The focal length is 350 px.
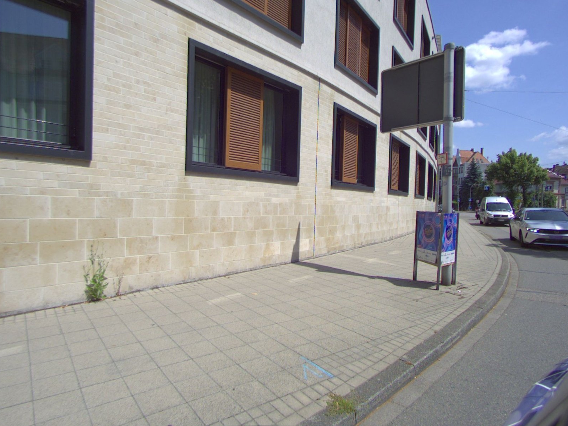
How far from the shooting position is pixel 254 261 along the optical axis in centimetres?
691

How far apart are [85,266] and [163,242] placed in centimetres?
116

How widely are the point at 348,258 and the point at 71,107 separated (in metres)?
6.36

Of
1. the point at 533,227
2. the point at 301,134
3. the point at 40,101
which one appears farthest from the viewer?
the point at 533,227

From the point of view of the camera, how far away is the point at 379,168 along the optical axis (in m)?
11.9

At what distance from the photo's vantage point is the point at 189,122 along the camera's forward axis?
219 inches

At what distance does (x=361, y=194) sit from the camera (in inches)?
423

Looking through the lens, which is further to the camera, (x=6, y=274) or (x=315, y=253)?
(x=315, y=253)

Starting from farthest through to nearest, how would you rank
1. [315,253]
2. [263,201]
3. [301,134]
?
[315,253] → [301,134] → [263,201]

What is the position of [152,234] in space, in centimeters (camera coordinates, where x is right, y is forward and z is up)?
(-198, 522, -31)

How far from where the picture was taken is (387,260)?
335 inches

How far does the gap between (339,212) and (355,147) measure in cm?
228

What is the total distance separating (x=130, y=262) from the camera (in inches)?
196

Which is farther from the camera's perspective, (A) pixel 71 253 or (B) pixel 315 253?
(B) pixel 315 253

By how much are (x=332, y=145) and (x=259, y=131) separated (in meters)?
2.61

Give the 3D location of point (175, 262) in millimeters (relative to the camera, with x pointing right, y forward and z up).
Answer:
(-1729, 5530, -752)

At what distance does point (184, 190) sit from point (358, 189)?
6176mm

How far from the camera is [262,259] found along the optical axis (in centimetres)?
711

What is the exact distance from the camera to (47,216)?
13.7ft

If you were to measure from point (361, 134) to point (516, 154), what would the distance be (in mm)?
68601

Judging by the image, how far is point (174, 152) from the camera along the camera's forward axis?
547 cm

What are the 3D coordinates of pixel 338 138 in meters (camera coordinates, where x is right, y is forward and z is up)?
(1.53, 10.02, 2.02)

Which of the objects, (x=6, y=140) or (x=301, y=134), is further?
(x=301, y=134)
